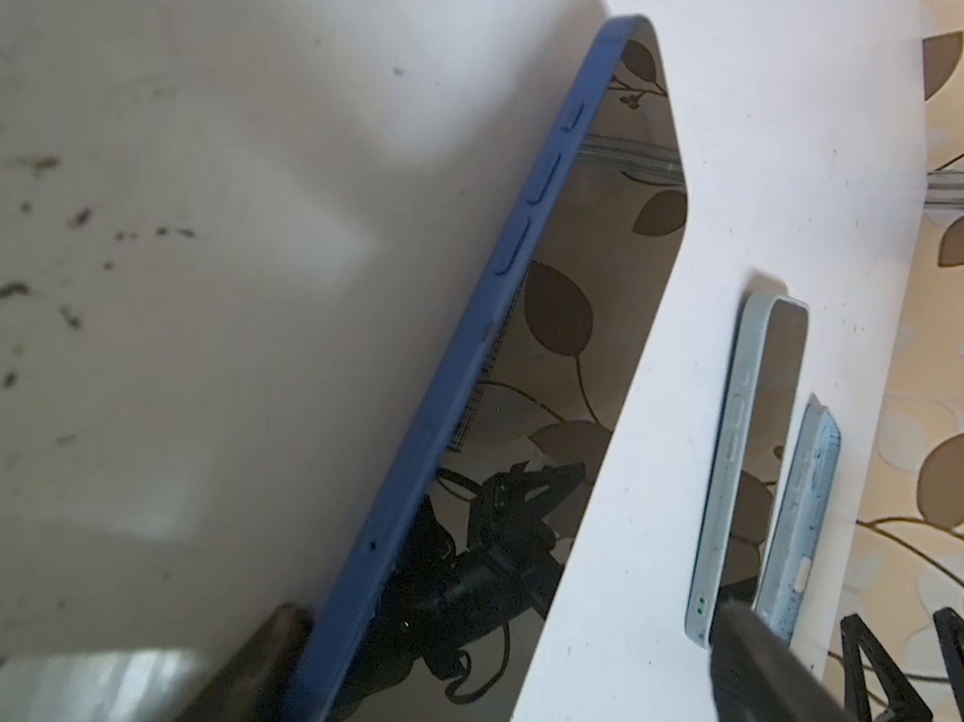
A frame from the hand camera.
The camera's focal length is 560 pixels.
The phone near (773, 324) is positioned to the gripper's right.
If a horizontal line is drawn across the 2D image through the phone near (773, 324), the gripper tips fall below it.
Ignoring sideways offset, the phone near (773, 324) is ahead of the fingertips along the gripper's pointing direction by 6.1 in.
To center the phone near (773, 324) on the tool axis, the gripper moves 4.4 in right and 0.9 in down.
